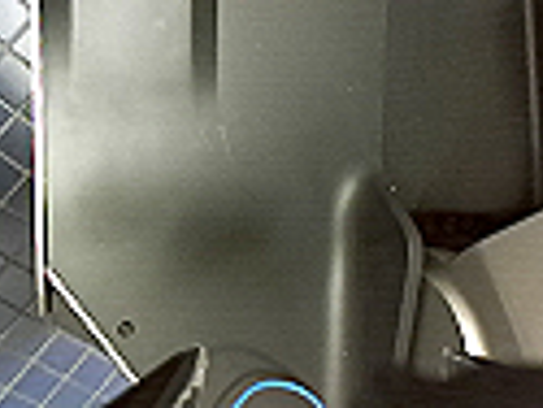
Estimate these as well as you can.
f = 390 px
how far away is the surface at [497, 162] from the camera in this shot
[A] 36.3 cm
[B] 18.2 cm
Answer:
[A] 36.3 cm
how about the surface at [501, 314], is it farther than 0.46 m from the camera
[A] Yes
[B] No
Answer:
[B] No
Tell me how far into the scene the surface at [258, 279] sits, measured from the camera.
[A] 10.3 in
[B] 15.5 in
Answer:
[A] 10.3 in
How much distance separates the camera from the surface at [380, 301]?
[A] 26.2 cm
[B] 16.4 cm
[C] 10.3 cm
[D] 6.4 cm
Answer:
[A] 26.2 cm
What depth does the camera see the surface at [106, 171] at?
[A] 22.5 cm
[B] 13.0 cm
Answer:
[A] 22.5 cm
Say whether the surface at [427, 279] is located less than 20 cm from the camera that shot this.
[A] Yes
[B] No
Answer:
[B] No
